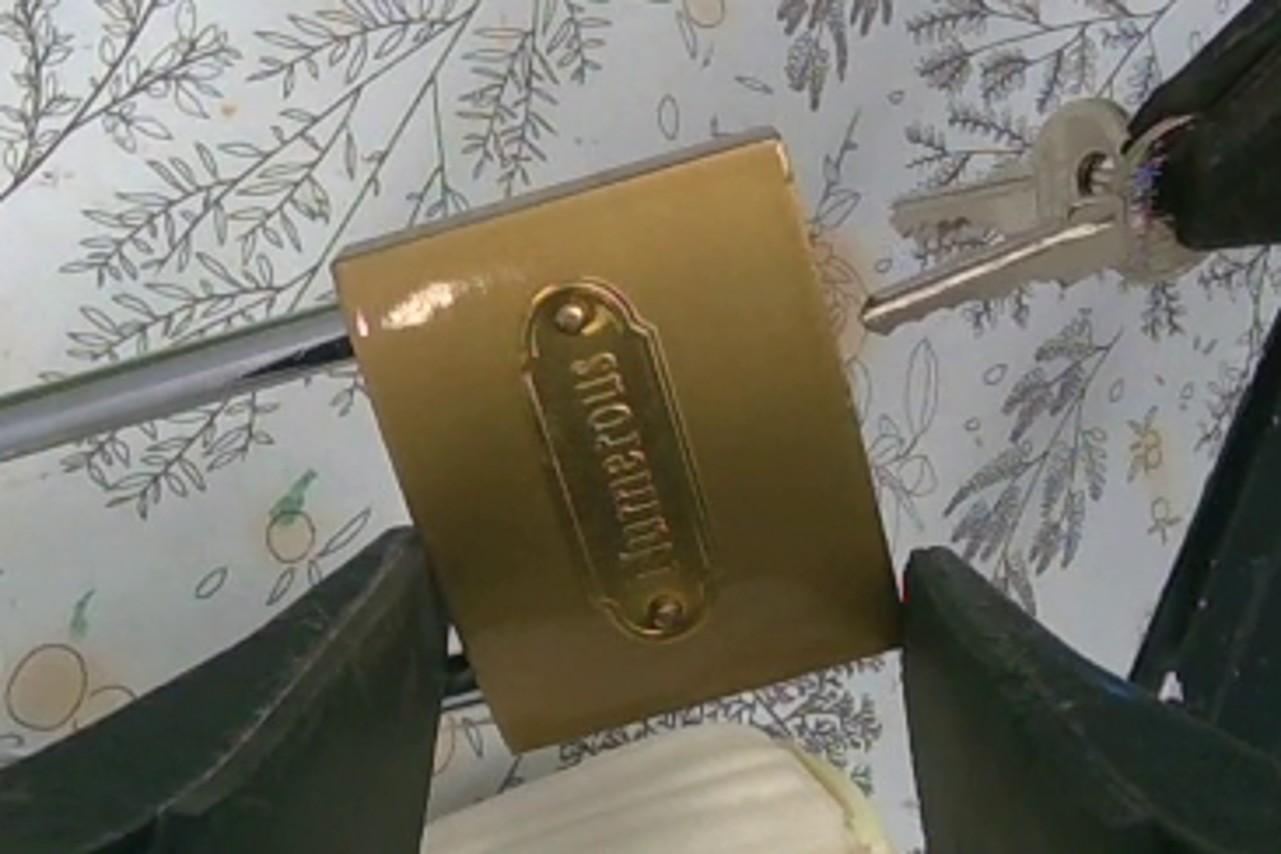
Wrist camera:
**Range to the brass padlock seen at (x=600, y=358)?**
13.1 cm

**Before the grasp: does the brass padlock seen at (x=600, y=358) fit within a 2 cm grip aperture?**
no

